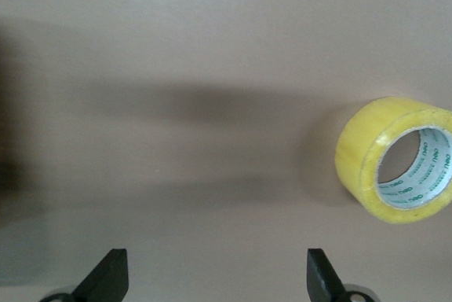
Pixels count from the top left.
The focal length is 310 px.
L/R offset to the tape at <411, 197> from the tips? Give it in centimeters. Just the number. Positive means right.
+17.8

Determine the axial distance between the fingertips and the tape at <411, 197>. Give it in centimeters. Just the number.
12.6

